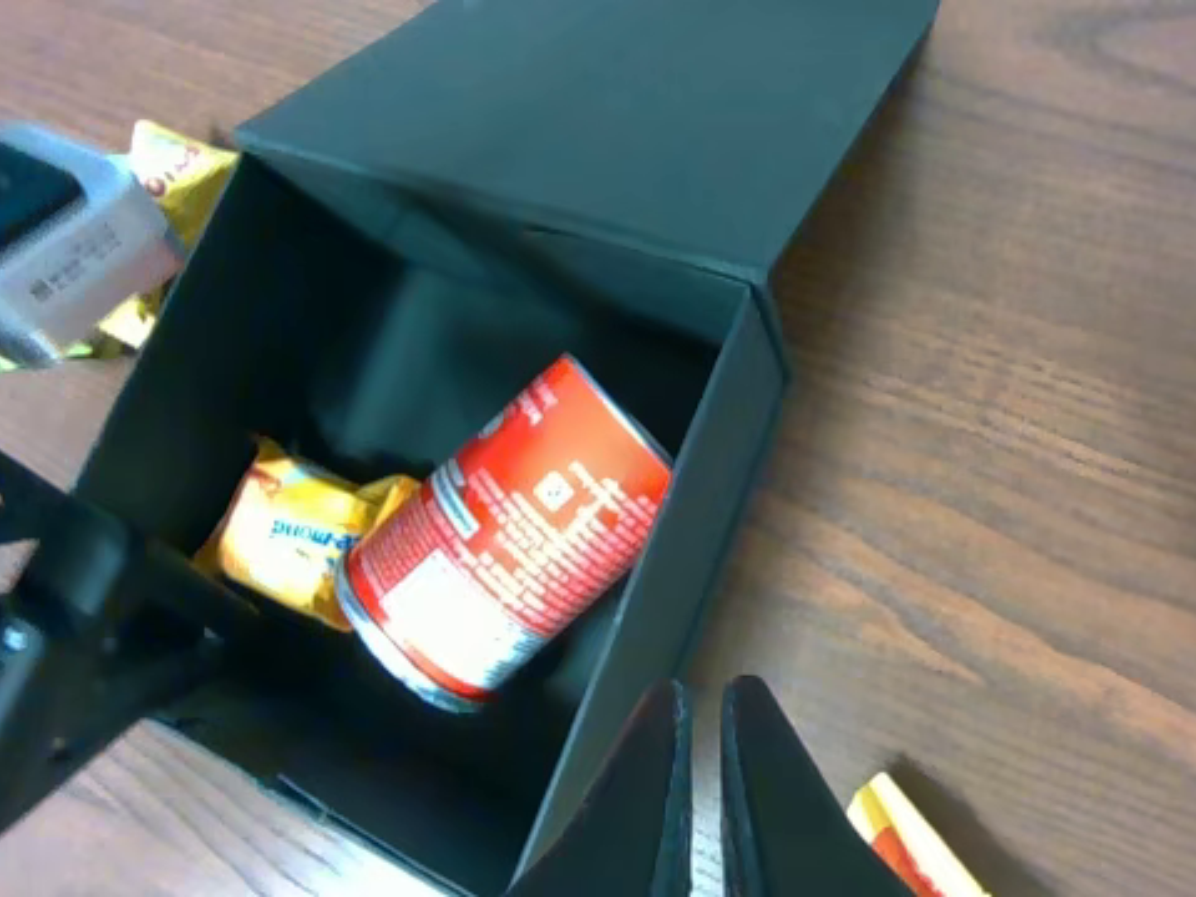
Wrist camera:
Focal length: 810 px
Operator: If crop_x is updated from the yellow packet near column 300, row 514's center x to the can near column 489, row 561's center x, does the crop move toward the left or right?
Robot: Right
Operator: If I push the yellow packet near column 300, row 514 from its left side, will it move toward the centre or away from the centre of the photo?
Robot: Toward the centre
